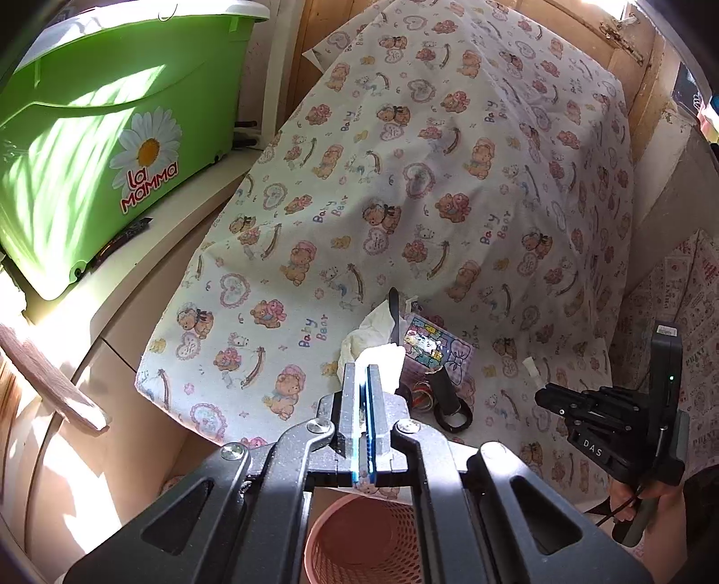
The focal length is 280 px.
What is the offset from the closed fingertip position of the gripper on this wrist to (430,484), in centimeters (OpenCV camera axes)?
(1.8, 1.1, -7.5)

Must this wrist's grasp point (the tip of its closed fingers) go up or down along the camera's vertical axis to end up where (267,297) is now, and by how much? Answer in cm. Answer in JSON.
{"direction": "up", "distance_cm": 3.7}

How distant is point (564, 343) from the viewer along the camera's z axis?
1.025 ft

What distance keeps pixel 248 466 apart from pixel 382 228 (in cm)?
23.0

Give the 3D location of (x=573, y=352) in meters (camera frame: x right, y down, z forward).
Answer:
(0.326, 0.080, 0.319)

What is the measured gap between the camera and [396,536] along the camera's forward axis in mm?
437

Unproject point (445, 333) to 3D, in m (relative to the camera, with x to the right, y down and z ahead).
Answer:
(0.084, 0.032, 0.254)

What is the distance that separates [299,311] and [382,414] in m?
0.191

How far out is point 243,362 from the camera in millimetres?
221

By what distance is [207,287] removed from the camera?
243 mm

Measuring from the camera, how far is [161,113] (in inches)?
7.93

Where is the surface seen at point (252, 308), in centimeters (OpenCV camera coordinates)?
(-10.1, 0.9, 25.3)

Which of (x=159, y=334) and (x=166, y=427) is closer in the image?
(x=159, y=334)

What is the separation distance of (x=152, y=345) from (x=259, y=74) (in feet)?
1.487

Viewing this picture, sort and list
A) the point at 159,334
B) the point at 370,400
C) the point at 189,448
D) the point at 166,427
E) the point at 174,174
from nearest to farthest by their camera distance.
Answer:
the point at 370,400
the point at 159,334
the point at 174,174
the point at 166,427
the point at 189,448

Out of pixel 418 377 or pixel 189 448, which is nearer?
pixel 418 377

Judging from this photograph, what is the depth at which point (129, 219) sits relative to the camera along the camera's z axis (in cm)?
24.3

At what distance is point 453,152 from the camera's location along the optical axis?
0.236 meters

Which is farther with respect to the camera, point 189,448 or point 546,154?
point 189,448

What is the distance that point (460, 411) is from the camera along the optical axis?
0.236 m

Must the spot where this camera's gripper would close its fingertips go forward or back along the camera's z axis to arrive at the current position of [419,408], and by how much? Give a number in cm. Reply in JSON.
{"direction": "forward", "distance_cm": 9.6}

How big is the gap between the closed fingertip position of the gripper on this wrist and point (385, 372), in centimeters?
1.6

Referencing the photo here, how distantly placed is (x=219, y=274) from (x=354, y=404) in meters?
0.221

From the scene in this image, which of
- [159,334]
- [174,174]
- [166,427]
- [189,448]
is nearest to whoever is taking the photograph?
[159,334]

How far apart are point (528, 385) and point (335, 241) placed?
0.271 metres

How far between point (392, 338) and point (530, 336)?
0.674 ft

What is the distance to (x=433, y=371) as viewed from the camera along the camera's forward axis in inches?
8.40
